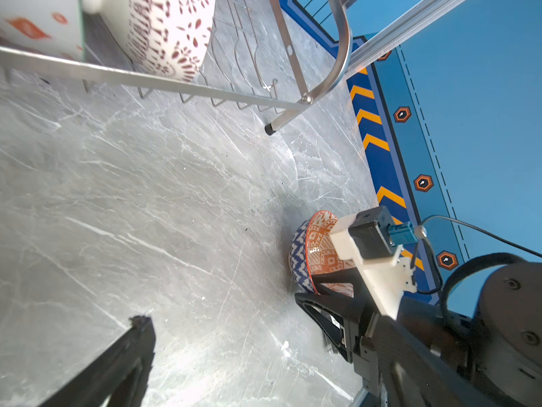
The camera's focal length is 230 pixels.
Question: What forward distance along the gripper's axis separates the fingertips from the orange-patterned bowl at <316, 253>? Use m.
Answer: 0.18 m.

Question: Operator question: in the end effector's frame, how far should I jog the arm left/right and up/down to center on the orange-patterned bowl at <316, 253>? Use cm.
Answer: Right by 7 cm; down by 11 cm.

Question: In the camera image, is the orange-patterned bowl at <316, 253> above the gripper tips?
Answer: Yes.

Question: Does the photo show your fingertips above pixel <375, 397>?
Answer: Yes.

